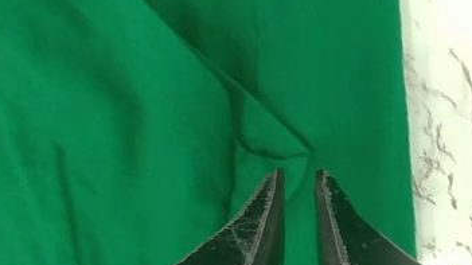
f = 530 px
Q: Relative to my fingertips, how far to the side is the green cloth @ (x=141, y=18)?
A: 5.8 centimeters to the left
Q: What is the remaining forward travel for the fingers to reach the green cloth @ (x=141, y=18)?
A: about 7.2 centimeters
